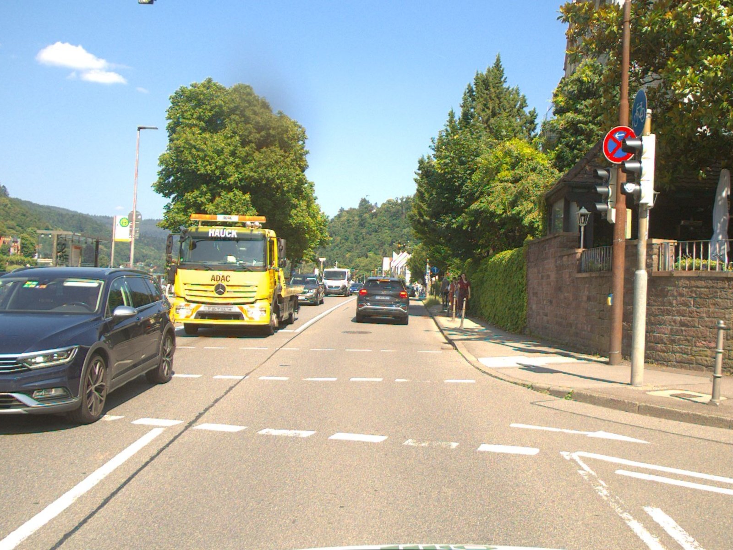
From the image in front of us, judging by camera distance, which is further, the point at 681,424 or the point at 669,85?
the point at 669,85

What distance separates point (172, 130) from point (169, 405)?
2286 inches

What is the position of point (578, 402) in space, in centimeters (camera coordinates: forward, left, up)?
(856, -248, -143)

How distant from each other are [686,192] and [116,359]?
13.2 meters

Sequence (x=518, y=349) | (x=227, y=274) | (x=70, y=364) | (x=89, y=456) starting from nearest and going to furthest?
(x=89, y=456) → (x=70, y=364) → (x=518, y=349) → (x=227, y=274)

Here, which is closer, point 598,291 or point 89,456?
point 89,456

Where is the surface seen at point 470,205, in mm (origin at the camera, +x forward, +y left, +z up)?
(28564, -4044, 2593)

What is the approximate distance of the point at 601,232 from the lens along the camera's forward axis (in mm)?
19846

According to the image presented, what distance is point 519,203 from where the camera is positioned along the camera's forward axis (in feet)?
82.1

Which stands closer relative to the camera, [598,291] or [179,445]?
[179,445]

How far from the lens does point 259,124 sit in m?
63.1

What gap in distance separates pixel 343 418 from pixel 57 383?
9.22 feet

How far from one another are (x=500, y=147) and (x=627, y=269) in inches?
622

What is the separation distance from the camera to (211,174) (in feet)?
197

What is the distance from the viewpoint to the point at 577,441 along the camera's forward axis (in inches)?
262

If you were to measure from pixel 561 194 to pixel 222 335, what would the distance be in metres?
8.98

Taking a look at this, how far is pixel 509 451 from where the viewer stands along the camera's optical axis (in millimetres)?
6310

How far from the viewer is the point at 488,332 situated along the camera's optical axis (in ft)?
68.1

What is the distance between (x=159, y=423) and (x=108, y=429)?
1.58 ft

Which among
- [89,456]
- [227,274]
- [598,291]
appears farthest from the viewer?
[227,274]

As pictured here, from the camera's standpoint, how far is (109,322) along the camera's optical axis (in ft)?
26.5

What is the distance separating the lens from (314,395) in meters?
9.45

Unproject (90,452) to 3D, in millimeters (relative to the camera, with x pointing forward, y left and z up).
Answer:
(6336, 2315, -1423)
